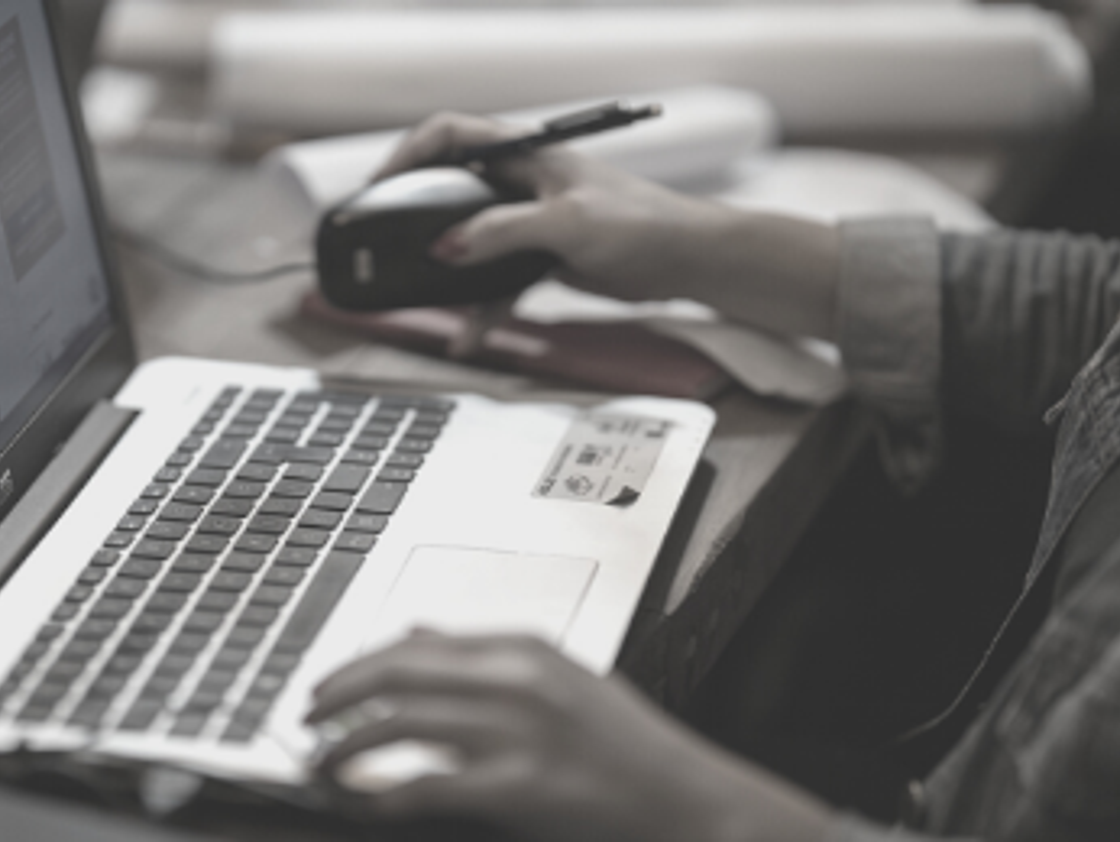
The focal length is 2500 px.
> how wide is the black electronic device at column 406, row 238, more than 0.3 feet? Return a boolean.
False
> how wide is the black pen, more than 0.082 feet? Return a boolean.
False
